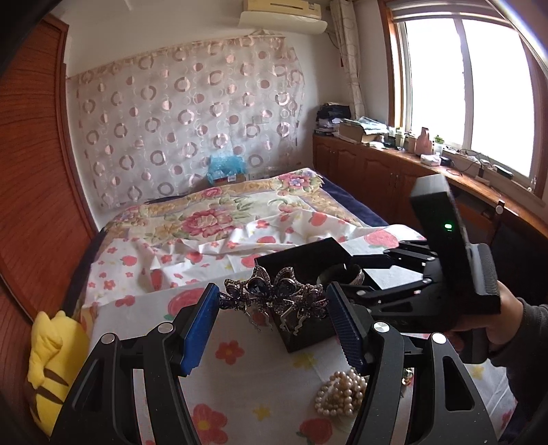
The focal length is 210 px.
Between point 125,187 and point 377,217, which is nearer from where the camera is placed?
point 377,217

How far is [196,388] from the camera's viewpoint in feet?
0.602

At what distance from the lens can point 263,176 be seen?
2126mm

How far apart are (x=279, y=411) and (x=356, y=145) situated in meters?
1.834

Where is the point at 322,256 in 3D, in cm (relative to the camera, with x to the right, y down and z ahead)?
(7.6, 3.7, 32.4)

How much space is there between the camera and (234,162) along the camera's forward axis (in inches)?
76.24

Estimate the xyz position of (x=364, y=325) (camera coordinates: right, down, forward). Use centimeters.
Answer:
(3.9, 4.0, 7.9)

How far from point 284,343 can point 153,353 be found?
21.2 cm

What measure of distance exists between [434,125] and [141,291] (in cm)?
225.9

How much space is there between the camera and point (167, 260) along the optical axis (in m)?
0.784

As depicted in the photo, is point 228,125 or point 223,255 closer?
point 223,255

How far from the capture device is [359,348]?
67 millimetres

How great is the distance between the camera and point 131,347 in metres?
0.064

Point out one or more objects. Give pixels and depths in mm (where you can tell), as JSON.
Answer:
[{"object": "pearl bracelet", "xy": [342, 390]}, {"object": "blue jewelled hair comb", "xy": [274, 296], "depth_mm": 116}, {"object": "floral quilt", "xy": [219, 212], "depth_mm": 1134}, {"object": "yellow plush toy", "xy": [51, 356]}, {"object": "black box", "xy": [308, 253], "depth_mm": 315}]

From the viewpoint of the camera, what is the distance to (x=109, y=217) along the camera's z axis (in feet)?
5.508

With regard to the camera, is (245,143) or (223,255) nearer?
(223,255)

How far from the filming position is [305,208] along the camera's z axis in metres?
1.119

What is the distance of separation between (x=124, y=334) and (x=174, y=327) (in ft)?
0.899
